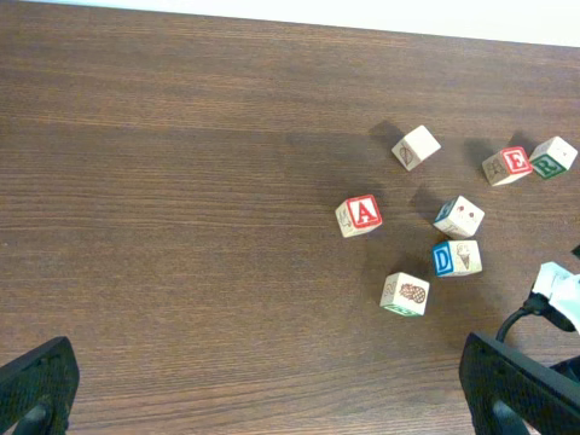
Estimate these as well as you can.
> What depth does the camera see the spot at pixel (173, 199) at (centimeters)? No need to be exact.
37 centimeters
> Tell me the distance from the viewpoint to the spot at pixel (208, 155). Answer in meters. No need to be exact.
0.39 meters
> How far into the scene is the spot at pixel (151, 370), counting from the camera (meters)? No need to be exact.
0.32 meters
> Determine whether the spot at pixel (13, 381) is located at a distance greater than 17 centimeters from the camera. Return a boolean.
false
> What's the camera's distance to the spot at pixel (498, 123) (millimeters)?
487 millimeters
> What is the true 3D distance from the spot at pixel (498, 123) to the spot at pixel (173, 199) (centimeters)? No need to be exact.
40 centimeters
